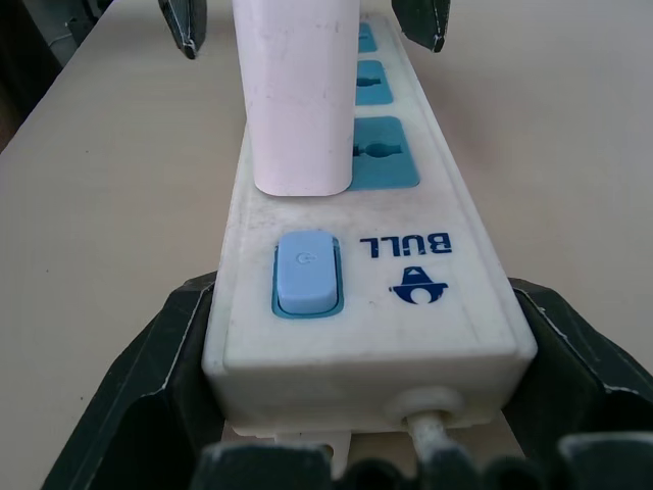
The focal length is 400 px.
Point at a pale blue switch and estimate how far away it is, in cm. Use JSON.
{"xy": [307, 281], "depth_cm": 7.1}
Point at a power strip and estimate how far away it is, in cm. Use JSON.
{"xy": [424, 331], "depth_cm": 6.6}
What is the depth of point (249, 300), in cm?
7.2
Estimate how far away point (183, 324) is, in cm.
6.9
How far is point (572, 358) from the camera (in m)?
0.061
